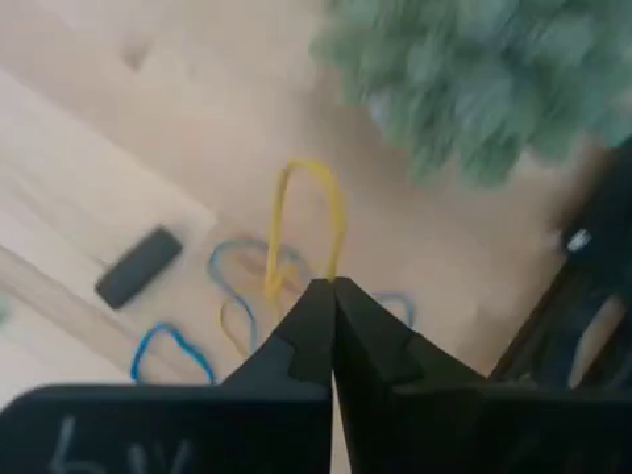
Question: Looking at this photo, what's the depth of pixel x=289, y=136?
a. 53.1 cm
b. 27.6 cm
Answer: b

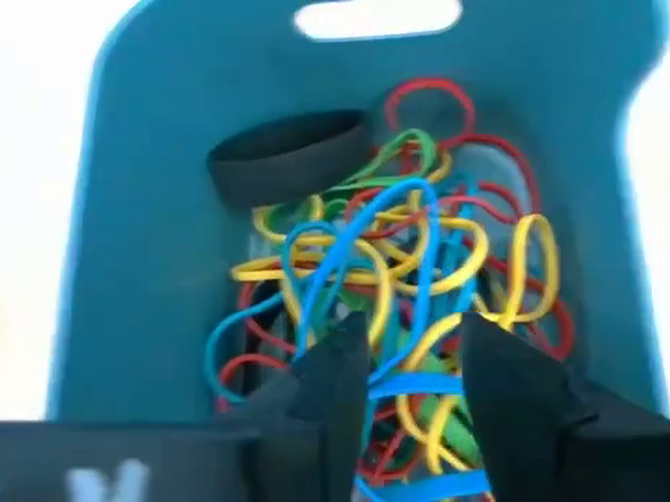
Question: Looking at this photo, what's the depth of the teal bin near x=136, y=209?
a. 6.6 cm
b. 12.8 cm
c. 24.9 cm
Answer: b

